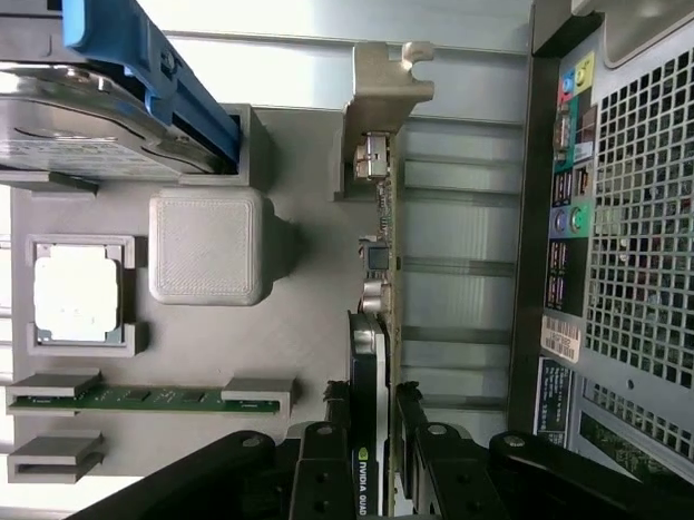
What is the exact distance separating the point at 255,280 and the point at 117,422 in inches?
7.80

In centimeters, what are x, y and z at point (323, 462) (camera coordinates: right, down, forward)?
(-0.5, 4.2, 9.0)

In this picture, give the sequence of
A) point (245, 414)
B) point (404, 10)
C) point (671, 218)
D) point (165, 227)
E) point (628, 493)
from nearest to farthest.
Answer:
1. point (628, 493)
2. point (165, 227)
3. point (671, 218)
4. point (245, 414)
5. point (404, 10)

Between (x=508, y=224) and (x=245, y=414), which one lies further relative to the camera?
(x=508, y=224)

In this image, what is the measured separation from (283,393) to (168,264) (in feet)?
0.455

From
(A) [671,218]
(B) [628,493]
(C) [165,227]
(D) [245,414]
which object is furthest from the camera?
(D) [245,414]

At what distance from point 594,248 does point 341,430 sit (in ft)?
0.487

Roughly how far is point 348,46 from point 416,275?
5.33 inches

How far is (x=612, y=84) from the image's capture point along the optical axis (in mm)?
187

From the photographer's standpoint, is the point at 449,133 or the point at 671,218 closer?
the point at 671,218

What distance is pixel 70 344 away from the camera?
23.8 centimetres

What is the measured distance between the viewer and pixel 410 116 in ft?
0.819

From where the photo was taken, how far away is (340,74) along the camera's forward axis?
247 millimetres

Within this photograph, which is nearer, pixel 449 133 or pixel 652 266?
pixel 652 266

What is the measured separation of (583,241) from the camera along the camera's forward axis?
0.203m

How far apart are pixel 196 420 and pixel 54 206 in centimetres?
14.4

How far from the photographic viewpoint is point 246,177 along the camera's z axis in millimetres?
206

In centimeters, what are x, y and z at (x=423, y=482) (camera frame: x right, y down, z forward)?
(1.7, 4.8, 9.3)

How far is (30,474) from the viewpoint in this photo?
0.226m

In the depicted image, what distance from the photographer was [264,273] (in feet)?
0.360

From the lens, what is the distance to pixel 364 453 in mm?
143

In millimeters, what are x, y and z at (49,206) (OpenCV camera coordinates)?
(-166, -30, 244)

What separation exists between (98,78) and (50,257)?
0.555 ft
